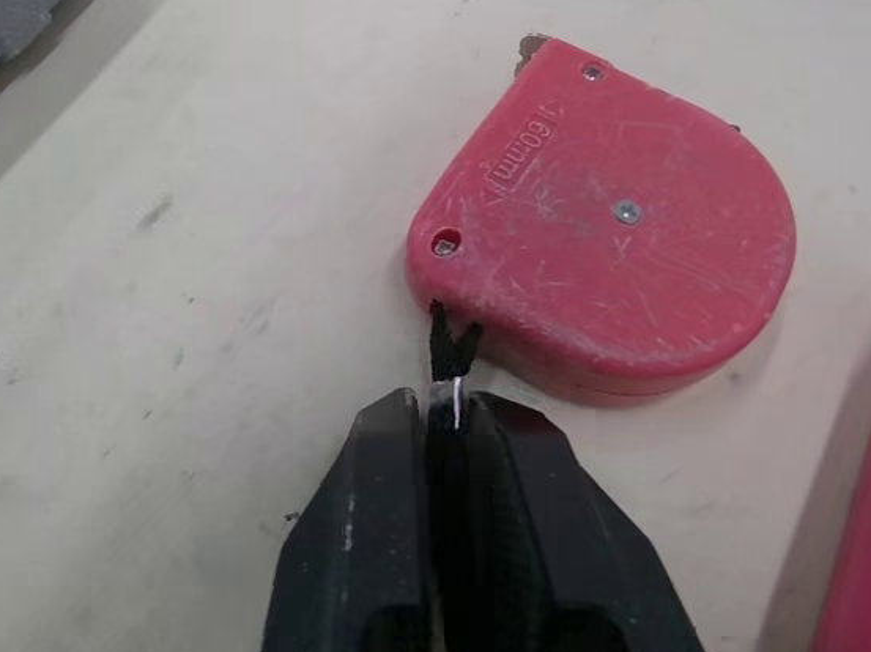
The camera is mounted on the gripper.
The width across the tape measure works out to 6cm.
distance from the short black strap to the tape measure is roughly 3cm
